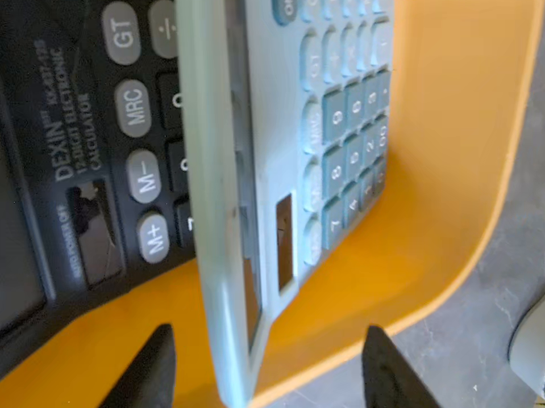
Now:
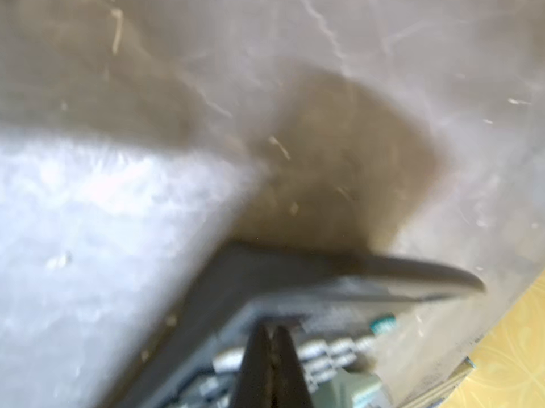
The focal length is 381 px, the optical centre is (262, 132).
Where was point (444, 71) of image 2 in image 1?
hidden
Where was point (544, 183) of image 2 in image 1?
[454, 358]
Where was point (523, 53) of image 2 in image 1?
hidden
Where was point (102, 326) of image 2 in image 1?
out of view
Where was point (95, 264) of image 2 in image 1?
out of view
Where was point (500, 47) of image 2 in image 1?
hidden
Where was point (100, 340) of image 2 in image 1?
out of view
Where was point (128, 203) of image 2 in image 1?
out of view
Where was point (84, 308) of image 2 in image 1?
out of view
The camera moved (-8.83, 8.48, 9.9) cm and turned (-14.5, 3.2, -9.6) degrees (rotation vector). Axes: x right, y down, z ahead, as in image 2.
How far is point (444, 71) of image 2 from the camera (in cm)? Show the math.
Match in image 1: hidden, so can't triangulate
Depth: about 14.7 cm
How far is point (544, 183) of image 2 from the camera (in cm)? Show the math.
Match in image 1: (454, 358)
Lens distortion: small, but non-square pixels can throw off triangulation
Depth: about 28.6 cm
